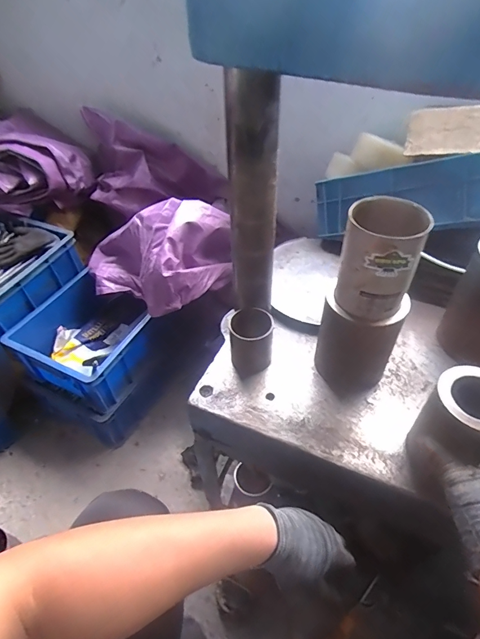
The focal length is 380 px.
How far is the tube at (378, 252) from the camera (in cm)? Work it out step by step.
Opposite edges: (400, 198), (354, 317)
Actual size ≈ 16.2 cm
Apparent size = √((400 - 354)² + (317 - 198)²) = 128 px
Depth = focal length · actual size / apparent size = 380 · 16.2 / 128 = 48.1 cm
